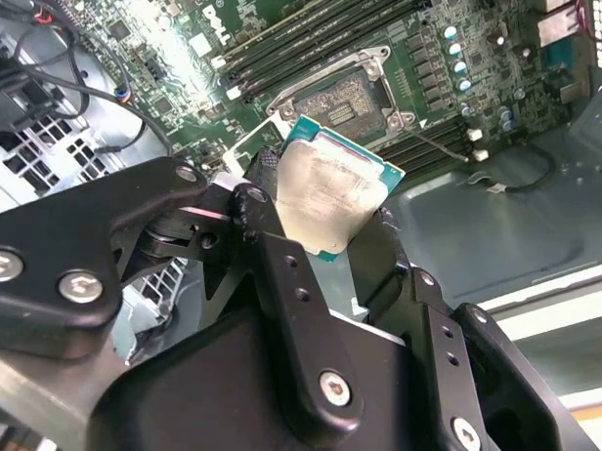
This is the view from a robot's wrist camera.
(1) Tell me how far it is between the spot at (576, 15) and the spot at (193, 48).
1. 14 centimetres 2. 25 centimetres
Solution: 2.
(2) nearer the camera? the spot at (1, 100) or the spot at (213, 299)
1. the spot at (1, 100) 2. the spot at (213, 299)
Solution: 2.
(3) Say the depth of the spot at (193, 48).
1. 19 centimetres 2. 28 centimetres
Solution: 2.
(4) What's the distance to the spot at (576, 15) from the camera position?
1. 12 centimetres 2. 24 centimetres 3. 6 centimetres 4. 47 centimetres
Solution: 2.
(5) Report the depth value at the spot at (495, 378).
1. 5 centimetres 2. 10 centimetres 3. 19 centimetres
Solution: 2.
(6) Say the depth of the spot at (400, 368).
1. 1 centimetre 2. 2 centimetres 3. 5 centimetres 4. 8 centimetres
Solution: 4.
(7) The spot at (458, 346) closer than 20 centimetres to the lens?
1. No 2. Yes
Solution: 2.
